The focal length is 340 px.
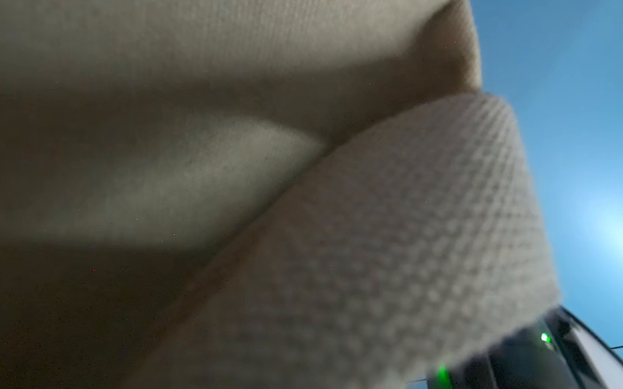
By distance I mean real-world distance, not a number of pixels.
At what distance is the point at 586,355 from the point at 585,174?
45.3 centimetres

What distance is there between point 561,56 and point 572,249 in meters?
0.298

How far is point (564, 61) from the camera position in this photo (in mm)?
529

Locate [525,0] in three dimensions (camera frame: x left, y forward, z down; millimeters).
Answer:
(-343, 522, -292)

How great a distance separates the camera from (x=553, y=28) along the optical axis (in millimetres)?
522

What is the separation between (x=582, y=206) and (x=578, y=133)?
11.2 centimetres

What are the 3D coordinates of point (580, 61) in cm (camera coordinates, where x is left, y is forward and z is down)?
(-42.2, 52.4, -19.8)

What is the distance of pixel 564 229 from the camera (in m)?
0.590

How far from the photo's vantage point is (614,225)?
56.8 centimetres

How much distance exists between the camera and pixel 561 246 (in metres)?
0.597

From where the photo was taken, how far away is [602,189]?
56.0 cm

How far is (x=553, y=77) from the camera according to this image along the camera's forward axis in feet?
1.768

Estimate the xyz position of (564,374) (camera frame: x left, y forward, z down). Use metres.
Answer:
(-0.133, 0.195, 0.087)

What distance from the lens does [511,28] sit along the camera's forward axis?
536 millimetres

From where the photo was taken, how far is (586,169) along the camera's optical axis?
55.9 centimetres
